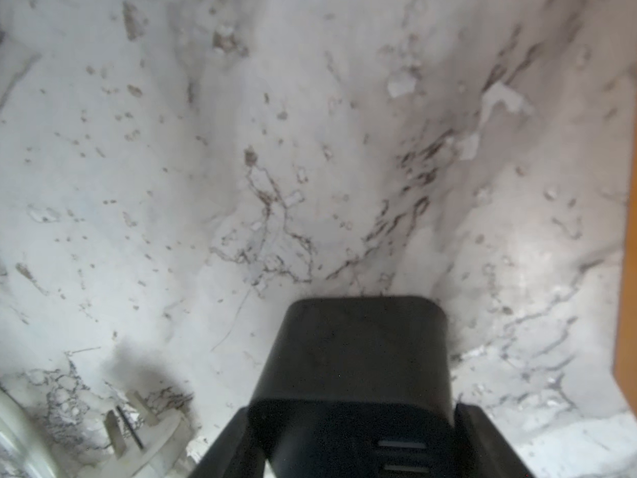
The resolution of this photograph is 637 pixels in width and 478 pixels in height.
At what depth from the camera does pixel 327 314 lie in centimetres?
9.7

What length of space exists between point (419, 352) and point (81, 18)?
0.347 feet

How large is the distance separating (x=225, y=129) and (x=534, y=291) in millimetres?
87

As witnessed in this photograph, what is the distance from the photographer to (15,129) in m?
0.10

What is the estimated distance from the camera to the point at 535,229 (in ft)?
0.25

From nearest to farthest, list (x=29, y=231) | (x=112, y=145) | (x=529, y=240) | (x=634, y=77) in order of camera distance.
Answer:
(x=634, y=77), (x=529, y=240), (x=112, y=145), (x=29, y=231)

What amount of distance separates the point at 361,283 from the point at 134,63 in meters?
0.08

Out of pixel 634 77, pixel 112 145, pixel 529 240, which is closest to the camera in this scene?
pixel 634 77

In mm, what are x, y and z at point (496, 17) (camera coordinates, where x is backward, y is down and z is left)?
(-60, -38, -33)

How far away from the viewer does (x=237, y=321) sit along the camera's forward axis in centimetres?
12.0

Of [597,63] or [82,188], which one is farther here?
[82,188]

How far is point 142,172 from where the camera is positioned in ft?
0.33

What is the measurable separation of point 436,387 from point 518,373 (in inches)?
1.66

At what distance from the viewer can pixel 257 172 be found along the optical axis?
0.293 ft

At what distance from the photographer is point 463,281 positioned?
0.09 m

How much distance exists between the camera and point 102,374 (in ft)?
0.53

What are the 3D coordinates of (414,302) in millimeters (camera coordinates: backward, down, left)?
(-93, 16, -27)

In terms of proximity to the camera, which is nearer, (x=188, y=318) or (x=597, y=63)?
(x=597, y=63)

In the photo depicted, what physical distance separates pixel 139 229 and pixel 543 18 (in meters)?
0.11

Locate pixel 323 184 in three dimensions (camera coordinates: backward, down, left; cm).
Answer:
(-8.6, -1.3, -0.2)

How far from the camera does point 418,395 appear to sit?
7.1cm

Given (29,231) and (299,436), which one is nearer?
(299,436)
